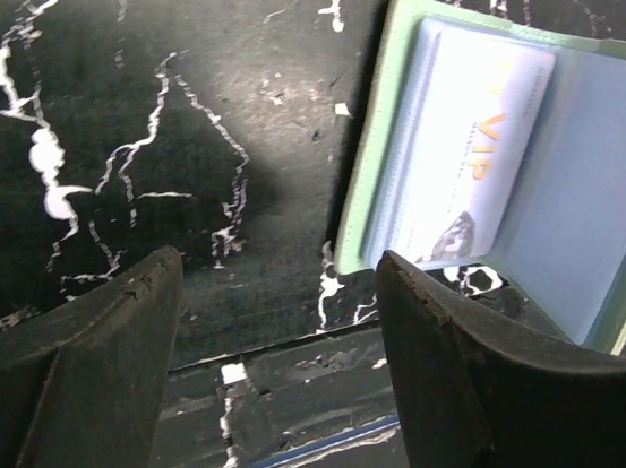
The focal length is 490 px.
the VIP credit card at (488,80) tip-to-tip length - 10 cm
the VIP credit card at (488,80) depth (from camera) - 18 cm
